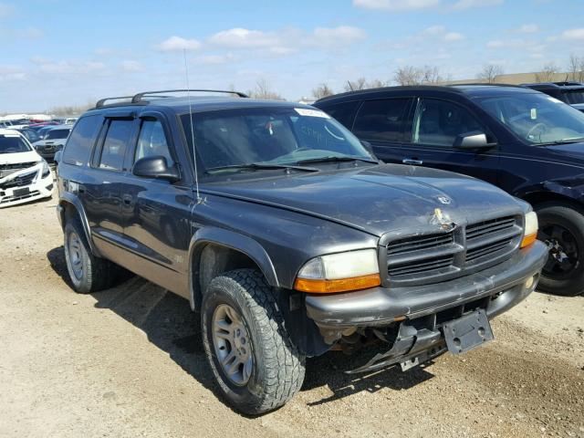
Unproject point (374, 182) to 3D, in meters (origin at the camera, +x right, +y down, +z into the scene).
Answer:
(0.53, -0.24, 3.55)

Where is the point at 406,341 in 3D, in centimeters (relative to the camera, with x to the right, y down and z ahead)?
(60, 64, 288)

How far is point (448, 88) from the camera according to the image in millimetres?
6000

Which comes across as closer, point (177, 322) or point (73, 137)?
point (177, 322)

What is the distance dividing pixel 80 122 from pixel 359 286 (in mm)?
4299

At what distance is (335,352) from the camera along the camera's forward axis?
4148 millimetres

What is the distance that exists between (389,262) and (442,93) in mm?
3666

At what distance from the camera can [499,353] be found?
158 inches

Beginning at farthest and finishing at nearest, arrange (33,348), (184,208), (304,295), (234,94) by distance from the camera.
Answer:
(234,94)
(33,348)
(184,208)
(304,295)

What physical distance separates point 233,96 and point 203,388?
299 centimetres

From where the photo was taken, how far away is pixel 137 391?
3732 mm

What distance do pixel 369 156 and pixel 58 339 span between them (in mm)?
3047

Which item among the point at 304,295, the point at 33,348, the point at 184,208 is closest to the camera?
the point at 304,295

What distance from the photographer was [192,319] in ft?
16.4

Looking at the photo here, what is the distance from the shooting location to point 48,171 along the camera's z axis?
1315cm

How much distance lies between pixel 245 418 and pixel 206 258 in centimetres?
106

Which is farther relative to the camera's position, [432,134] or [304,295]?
[432,134]

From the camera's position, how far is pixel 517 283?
3.35 meters

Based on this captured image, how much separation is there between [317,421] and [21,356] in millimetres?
2544

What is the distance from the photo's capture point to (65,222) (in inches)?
240

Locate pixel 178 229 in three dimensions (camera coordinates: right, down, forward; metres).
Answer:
(-0.79, 0.07, 3.79)

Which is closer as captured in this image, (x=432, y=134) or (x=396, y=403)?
(x=396, y=403)

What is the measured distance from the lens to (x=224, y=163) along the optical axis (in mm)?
3920
